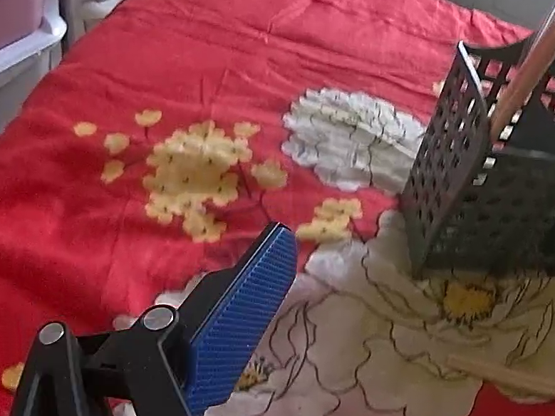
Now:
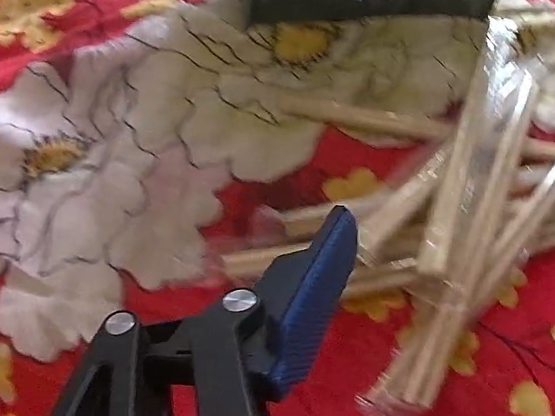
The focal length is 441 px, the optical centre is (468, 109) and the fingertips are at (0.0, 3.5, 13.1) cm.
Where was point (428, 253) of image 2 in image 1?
out of view
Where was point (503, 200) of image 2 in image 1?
out of view
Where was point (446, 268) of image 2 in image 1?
out of view
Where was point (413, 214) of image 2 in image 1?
out of view
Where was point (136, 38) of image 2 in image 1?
[316, 277]
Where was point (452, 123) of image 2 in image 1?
out of view
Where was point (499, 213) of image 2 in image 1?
out of view
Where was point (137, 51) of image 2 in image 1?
[318, 291]
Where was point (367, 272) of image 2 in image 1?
out of view
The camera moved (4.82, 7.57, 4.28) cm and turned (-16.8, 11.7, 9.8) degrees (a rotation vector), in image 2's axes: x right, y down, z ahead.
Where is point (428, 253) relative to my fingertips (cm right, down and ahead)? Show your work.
Same point in image 1: out of view, so can't triangulate
Depth by eye: about 15.4 cm
Right of the camera: about -1.5 cm
Down from the camera: about 5.2 cm
From the fingertips = (right, down, depth) - fingertips = (-1.5, 5.2, 15.4) - (0.0, 3.5, 13.1) = (-1.5, 1.7, 2.3) cm
Between the fingers? no
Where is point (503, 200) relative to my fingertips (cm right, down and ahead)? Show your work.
Same point in image 1: out of view, so can't triangulate
Depth by eye: about 19.3 cm
Right of the camera = (x - centre x) * depth / focal length = (503 - 468) * 19.3 / 441 = 1.5 cm
Down from the camera = (y - centre y) * depth / focal length = (200 - 109) * 19.3 / 441 = 4.0 cm
From the fingertips = (right, down, depth) - fingertips = (1.5, 4.0, 19.3) - (0.0, 3.5, 13.1) = (1.5, 0.5, 6.2) cm
Between the fingers? no
